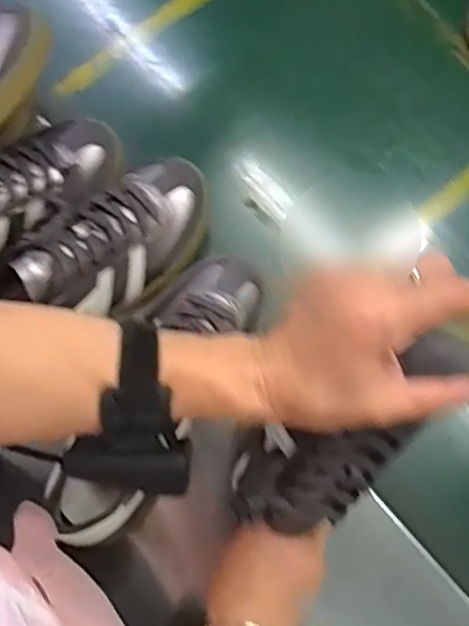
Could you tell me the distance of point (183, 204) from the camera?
58.1 cm

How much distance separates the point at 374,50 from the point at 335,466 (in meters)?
0.510

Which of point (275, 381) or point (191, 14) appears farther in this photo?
point (191, 14)

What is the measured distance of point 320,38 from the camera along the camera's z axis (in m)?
0.710

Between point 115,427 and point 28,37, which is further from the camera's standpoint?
point 28,37

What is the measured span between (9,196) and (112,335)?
0.271 m

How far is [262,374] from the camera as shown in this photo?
0.339 m

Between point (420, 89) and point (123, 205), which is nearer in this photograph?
point (123, 205)

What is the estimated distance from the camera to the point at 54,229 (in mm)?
517

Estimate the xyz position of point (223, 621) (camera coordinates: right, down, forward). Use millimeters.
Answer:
(-7, 206, 438)

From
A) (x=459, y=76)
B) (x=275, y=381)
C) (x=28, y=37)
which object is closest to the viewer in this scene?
(x=275, y=381)

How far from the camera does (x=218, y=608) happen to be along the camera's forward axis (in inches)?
17.48

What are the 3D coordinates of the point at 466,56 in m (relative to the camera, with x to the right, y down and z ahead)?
(0.256, -0.282, 0.695)

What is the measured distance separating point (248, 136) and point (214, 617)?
0.512 m

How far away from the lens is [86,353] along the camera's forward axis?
32.5 centimetres

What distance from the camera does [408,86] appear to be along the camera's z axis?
0.714 meters

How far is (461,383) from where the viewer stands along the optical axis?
33.6 centimetres

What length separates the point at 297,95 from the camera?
2.396 ft

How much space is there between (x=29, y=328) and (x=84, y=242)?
0.217m

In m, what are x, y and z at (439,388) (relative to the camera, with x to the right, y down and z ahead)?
(0.107, 0.039, 0.334)

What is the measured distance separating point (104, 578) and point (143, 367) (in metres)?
0.271

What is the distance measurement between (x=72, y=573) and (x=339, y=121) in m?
0.546

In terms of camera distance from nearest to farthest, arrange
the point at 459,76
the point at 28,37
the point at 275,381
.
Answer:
the point at 275,381
the point at 28,37
the point at 459,76
